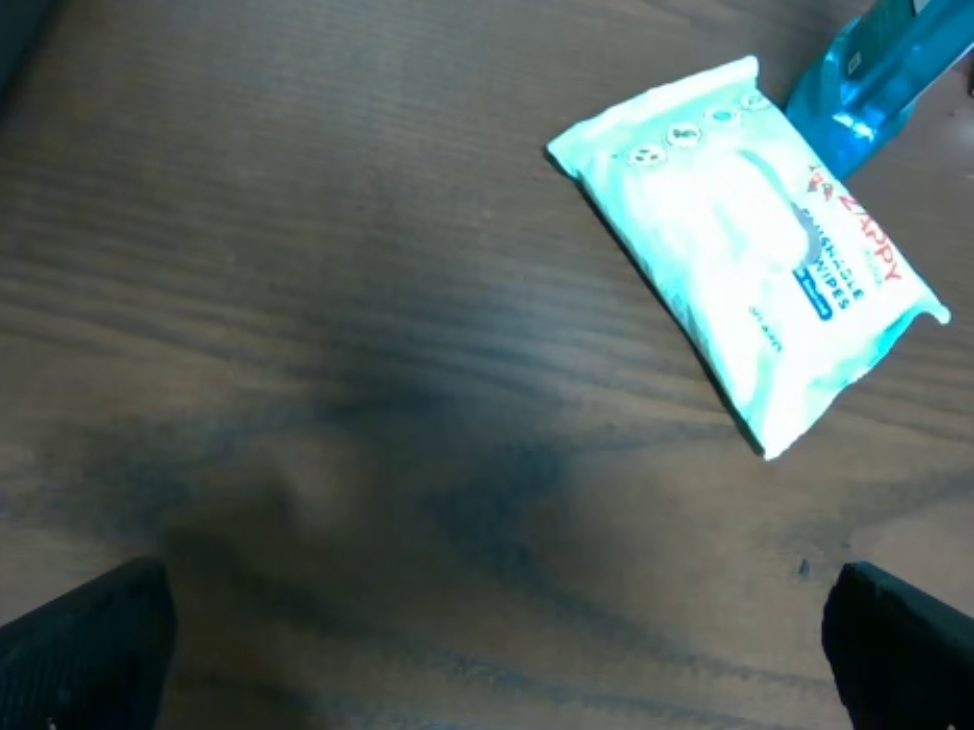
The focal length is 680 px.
Report the bottle located at 929,21's offset above or below the gripper's aim line in the tool frame. A rough figure will do. Don't use digits.

up: seventy-five millimetres

depth of the bottle located at 929,21
A rough figure will do. Don't use digits.

two hundred fourteen millimetres

The bottle located at 929,21 left of the gripper?

no

